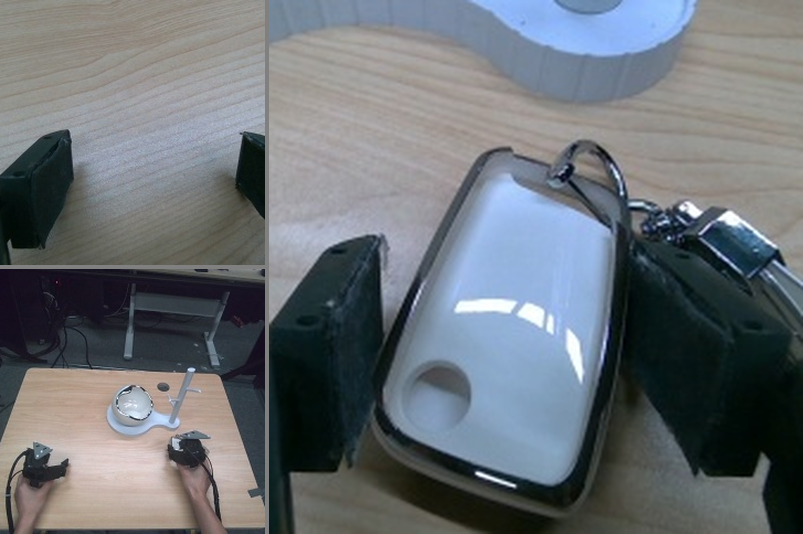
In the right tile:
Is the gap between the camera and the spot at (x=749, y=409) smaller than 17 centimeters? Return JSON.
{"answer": true}
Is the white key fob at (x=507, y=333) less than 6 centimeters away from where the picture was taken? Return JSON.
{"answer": false}
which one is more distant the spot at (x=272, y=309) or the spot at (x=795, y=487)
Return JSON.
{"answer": "spot at (x=272, y=309)"}
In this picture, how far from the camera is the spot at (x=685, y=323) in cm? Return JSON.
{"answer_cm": 7.9}
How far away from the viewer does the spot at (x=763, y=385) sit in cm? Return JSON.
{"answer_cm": 7.1}
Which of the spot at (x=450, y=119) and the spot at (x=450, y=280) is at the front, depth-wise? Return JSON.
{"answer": "spot at (x=450, y=280)"}
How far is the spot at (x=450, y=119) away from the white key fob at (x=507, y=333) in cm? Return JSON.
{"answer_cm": 6.5}
